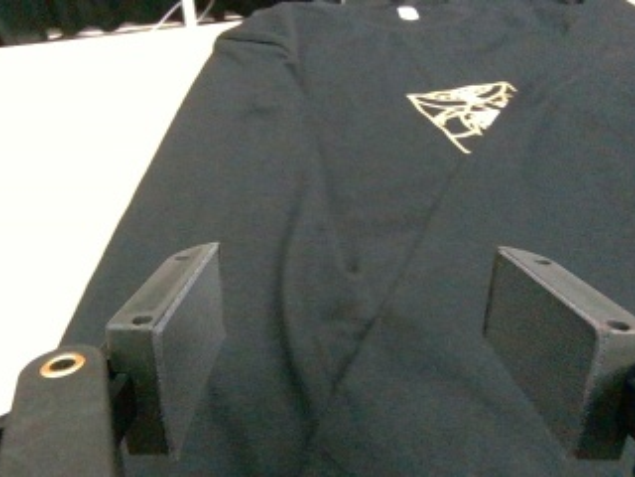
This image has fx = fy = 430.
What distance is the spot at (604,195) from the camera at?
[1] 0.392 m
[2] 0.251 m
2

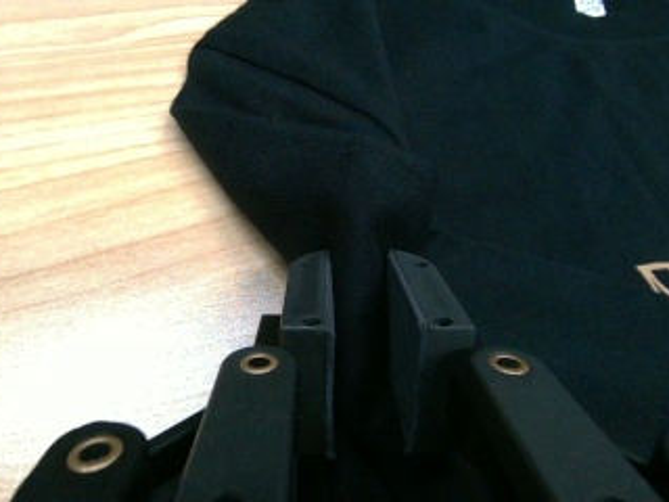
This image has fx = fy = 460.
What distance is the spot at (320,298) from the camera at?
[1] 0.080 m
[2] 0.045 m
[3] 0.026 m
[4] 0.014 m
1

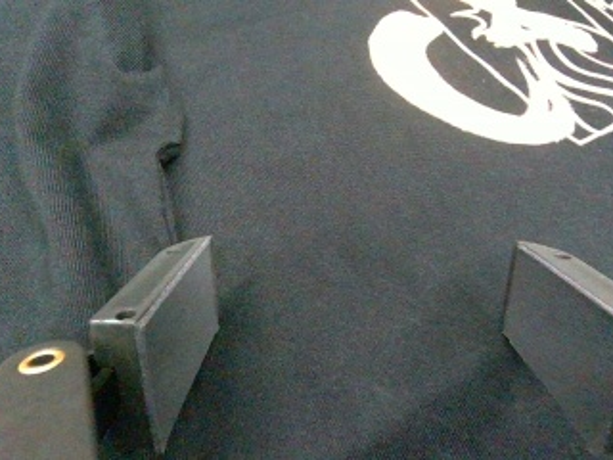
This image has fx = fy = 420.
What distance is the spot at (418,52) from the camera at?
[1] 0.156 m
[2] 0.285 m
1

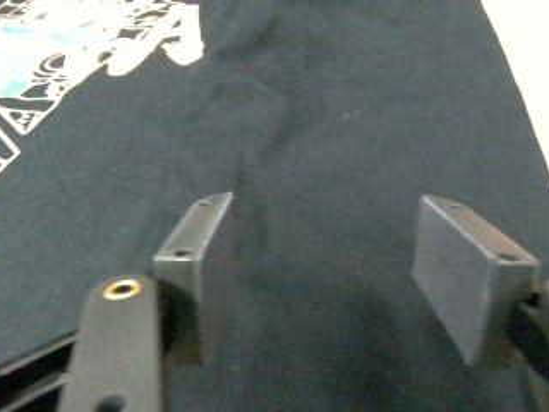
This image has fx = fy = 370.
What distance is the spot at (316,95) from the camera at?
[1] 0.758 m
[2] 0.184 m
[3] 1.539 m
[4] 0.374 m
2

